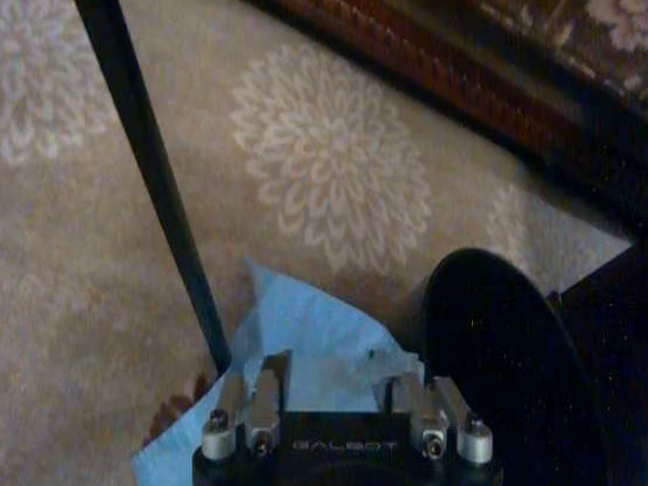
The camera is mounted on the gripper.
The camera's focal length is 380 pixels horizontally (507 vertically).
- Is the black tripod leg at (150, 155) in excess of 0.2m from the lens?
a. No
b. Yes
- b
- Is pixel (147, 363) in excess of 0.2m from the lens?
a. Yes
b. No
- a
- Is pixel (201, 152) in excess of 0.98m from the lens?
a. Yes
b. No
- b
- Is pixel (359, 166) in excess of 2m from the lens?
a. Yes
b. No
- b
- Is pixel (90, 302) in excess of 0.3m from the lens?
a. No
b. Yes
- b
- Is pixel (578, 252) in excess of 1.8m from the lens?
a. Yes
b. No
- b
